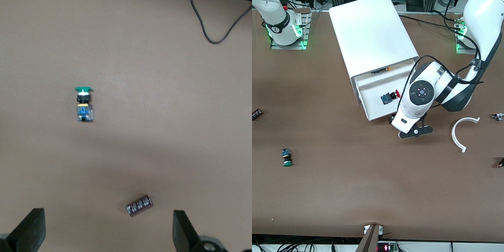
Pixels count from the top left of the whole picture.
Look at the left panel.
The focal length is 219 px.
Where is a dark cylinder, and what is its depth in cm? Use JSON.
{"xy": [139, 206], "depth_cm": 53.9}
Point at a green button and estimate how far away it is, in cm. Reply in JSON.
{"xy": [83, 104], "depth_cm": 49.4}
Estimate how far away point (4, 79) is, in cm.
53.1
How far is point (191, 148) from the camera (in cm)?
53.5
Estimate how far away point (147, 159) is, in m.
0.542
